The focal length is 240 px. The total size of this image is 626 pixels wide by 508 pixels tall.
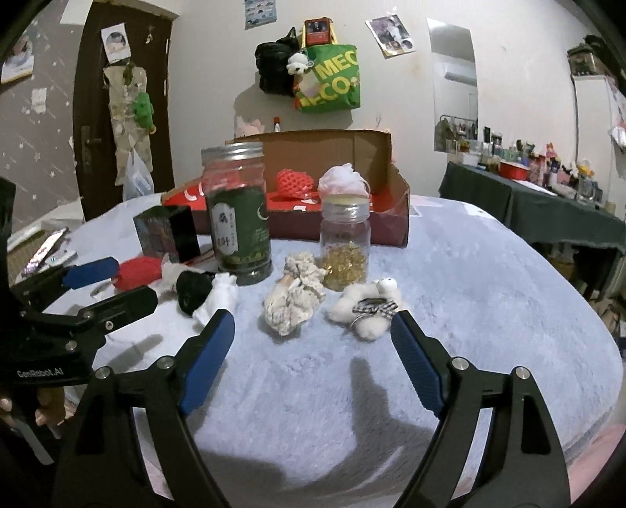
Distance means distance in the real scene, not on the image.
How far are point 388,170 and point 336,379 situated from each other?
0.413m

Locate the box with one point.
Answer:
(395,203)

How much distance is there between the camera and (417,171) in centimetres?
125.1

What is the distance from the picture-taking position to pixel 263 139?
501 millimetres

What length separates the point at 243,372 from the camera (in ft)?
0.427

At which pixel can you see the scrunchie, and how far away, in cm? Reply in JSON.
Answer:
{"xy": [291, 308], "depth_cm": 15.2}

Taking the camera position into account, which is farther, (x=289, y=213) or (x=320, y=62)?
(x=320, y=62)

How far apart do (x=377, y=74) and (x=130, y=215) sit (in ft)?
4.370

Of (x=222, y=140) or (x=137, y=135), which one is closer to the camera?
(x=137, y=135)

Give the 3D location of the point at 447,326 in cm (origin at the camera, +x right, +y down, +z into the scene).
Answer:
(10.3, 5.8, 15.5)

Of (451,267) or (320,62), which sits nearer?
(451,267)

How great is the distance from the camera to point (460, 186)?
3.315 feet

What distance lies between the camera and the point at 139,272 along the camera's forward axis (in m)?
0.189

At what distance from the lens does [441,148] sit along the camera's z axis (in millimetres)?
1158

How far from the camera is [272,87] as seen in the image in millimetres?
1064

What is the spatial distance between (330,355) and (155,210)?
0.254 metres

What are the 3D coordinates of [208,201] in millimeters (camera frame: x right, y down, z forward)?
(-88, -42, 192)

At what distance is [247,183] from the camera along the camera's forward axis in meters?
0.187

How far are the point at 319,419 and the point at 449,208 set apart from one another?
45.6 cm
